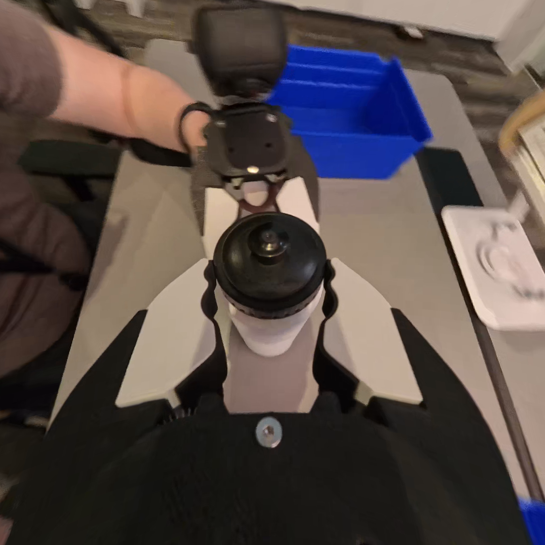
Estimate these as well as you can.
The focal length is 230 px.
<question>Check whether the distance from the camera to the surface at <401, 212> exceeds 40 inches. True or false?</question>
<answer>False.</answer>
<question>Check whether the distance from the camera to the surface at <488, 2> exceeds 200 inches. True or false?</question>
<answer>False.</answer>
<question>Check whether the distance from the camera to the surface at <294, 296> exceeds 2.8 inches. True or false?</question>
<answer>True.</answer>
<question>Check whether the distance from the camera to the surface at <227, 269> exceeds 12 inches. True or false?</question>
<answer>False.</answer>
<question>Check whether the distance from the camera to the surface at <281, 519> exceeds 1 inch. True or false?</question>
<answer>True.</answer>
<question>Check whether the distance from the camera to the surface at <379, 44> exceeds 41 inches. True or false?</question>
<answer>True.</answer>
